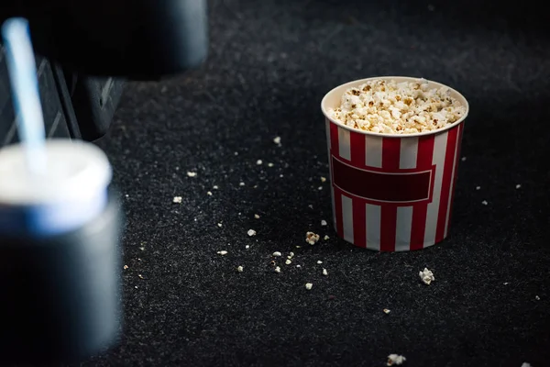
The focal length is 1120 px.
Query: For the log: distance between the paper cup @ 392,179 and the rim of popcorn bucket @ 398,80? Reply in plain English.
Result: Straight-line distance, the paper cup @ 392,179 to the rim of popcorn bucket @ 398,80: 0.17 meters.
Query: Work out which of the point at 297,181 and the paper cup @ 392,179 is closer to the camera. Use a full sentence.
Result: Between the point at 297,181 and the paper cup @ 392,179, the lens is nearest to the paper cup @ 392,179.
Query: What is the distance between the camera and the point at 314,225? Use a full sentence.
Result: Relative to the camera, the point at 314,225 sits at a depth of 1.42 meters.
Query: Please tell me the depth of the rim of popcorn bucket @ 398,80 as seen from the camera. Use a full sentence.
Result: The range from the camera to the rim of popcorn bucket @ 398,80 is 1.40 meters.
Query: Depth estimate for the point at 507,244, please. Use a full sentence.
Result: The point at 507,244 lies at roughly 1.37 meters from the camera.
Query: Depth estimate for the point at 174,239, please. Use a full sentence.
Result: The camera is separated from the point at 174,239 by 1.39 meters.
